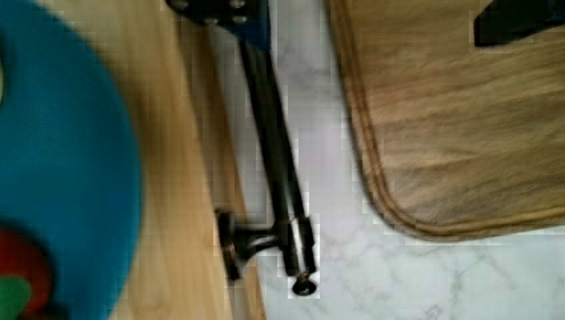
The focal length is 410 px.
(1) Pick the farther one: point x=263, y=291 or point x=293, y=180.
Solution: point x=263, y=291
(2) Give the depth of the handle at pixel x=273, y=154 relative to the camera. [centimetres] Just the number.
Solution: 26.8
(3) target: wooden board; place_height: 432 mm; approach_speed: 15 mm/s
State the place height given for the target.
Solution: 432 mm
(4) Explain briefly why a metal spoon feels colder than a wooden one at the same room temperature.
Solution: Metal conducts heat away from your hand faster than wood does.
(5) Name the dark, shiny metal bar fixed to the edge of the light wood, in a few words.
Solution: a drawer or cabinet handle
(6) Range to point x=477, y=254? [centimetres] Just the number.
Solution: 34.3
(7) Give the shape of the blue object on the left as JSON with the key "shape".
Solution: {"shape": "round"}
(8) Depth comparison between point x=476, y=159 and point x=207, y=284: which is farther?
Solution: point x=476, y=159
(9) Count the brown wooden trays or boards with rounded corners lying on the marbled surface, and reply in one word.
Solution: One
